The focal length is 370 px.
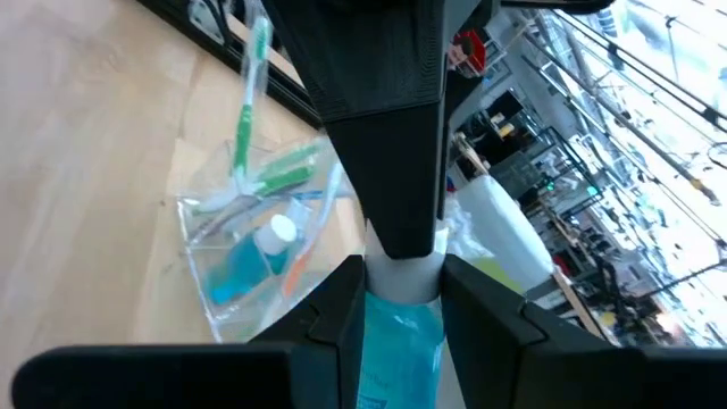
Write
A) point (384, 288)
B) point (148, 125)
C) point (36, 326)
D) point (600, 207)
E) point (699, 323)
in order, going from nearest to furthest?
point (384, 288) < point (36, 326) < point (148, 125) < point (699, 323) < point (600, 207)

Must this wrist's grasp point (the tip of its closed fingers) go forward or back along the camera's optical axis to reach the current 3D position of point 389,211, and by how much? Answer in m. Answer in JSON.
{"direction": "back", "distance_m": 0.020}

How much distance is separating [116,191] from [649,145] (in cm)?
563.5

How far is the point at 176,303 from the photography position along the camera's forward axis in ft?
0.889

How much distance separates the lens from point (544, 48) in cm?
491.9

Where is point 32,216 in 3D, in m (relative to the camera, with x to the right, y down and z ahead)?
(-0.211, 0.006, 0.230)

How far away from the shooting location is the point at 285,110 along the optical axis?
596 mm

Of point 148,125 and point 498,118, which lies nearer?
point 148,125

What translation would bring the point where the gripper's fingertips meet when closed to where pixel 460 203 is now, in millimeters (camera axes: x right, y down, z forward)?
(72, -21, 210)

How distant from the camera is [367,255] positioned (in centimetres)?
10.1

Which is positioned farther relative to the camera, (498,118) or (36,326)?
(498,118)

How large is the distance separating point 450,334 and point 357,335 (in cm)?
2.7

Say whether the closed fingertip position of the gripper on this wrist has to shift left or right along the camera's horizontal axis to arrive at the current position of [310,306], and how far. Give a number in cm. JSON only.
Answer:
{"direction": "left", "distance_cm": 2.1}

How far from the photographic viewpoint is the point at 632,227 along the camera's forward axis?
14.910ft

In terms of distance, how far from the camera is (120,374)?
3.5 cm

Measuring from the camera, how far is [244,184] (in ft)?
0.992

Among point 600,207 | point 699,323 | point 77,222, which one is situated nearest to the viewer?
point 77,222

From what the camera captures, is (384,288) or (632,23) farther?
(632,23)

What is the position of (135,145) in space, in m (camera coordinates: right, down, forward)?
(-0.204, -0.054, 0.323)

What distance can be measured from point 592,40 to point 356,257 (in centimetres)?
569.9

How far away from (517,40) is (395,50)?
19.004 feet

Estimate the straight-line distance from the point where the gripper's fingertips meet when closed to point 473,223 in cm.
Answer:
21.0

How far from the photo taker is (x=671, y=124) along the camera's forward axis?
13.899 feet

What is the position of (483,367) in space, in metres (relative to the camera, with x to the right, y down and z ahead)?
(0.023, 0.032, 0.073)

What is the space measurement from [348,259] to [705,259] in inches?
210.89

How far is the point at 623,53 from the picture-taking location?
4.398 metres

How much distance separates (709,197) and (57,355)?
18.114 feet
